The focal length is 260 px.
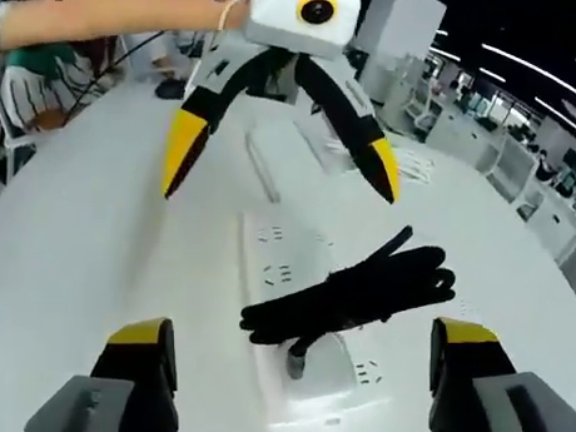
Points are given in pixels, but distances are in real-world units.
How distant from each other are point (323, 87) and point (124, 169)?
0.26 m

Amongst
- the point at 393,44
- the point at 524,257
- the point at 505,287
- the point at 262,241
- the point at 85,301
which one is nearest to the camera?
the point at 85,301

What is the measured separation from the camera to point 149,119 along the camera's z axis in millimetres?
395

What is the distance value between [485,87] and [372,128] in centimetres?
475.8

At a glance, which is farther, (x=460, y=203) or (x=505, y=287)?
(x=460, y=203)

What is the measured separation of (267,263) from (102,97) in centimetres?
52.6

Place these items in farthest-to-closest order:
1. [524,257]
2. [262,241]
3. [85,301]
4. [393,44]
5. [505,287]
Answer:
[393,44], [524,257], [505,287], [262,241], [85,301]

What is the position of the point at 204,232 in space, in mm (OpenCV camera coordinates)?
(-85, 17, 260)

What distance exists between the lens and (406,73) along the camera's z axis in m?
3.07

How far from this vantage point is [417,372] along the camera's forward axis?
7.71 inches

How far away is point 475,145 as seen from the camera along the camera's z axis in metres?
1.95

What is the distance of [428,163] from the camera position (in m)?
0.50

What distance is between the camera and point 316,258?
0.780ft

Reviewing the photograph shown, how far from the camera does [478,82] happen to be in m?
3.15

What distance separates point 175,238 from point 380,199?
304 millimetres

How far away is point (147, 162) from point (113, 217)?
0.356 feet

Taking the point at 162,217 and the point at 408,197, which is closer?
the point at 162,217

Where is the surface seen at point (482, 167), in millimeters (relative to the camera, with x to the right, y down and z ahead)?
(1738, -431, 1869)

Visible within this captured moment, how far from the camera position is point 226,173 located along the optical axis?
342 mm

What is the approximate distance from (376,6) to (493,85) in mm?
2387

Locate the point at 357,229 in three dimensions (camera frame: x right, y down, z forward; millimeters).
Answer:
(90, 18, 333)

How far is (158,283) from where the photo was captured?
0.660 ft

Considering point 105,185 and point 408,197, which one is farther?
point 408,197
